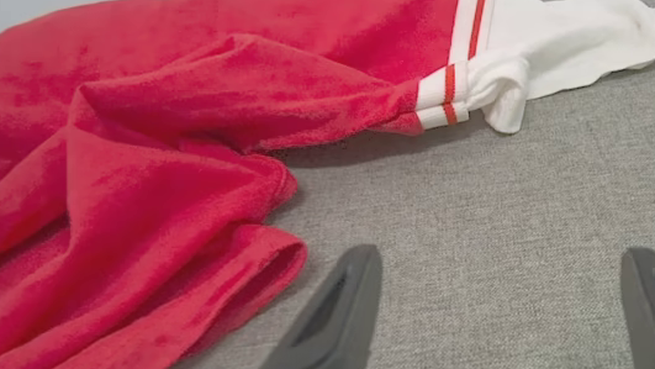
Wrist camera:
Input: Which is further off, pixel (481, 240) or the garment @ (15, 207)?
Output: The garment @ (15, 207).
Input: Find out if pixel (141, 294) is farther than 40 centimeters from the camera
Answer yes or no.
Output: No.
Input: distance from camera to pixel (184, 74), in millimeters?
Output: Around 239 millimeters.
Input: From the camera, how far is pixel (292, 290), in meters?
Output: Around 0.209 meters.
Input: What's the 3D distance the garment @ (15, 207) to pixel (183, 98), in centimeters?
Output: Around 7.2 centimeters.
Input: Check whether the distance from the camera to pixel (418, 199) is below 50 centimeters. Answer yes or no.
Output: Yes.
